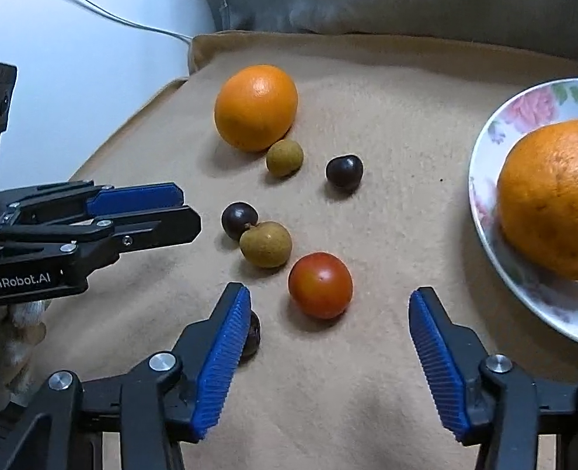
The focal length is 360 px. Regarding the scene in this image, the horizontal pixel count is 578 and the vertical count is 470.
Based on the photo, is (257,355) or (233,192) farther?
(233,192)

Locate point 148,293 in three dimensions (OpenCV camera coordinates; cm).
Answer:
(-10.0, 4.2, 23.8)

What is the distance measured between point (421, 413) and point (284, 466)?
66mm

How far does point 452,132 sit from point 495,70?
76 mm

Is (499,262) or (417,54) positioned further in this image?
(417,54)

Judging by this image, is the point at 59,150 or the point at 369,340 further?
the point at 59,150

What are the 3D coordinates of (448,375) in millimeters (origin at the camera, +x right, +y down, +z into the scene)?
(37, 35, 76)

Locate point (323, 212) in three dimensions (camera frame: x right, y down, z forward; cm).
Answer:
(2.1, -1.4, 22.2)

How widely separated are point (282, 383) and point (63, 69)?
39.9cm

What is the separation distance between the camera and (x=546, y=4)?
0.517ft

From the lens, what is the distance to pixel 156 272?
0.809 ft

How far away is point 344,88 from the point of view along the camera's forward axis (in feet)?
0.941

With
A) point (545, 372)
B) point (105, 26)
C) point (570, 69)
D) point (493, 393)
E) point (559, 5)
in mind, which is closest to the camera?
point (493, 393)

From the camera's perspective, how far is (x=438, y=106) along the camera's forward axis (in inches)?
9.20

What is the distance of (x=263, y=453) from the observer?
0.148 m

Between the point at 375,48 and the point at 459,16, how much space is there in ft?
0.323

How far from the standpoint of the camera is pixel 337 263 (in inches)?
6.83

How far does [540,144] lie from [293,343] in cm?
14.7

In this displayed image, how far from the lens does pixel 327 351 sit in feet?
0.555

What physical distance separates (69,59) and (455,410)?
1.501ft

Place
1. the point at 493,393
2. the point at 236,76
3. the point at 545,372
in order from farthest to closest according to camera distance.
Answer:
the point at 236,76 → the point at 545,372 → the point at 493,393

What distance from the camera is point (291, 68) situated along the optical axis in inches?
13.41

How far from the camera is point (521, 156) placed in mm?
118
